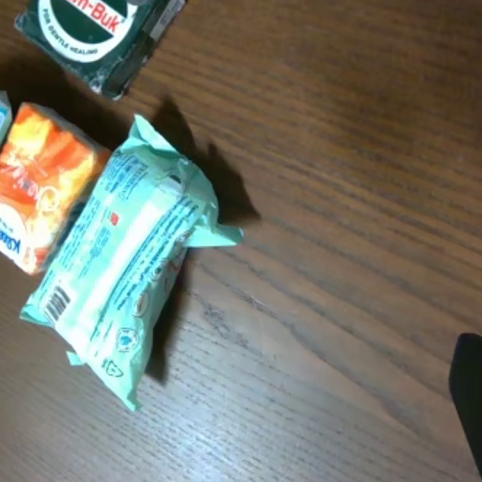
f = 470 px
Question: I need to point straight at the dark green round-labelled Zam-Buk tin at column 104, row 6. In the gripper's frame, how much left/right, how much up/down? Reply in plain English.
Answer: Move the gripper 45 millimetres left and 69 millimetres up.

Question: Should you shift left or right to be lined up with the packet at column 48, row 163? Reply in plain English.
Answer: Confirmed: left.

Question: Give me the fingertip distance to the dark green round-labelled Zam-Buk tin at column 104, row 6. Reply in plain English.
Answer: Estimated at 196 millimetres.

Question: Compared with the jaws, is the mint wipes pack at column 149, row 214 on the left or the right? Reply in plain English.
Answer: Hmm, left.

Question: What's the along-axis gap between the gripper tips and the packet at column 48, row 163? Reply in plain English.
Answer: Around 147 millimetres forward.

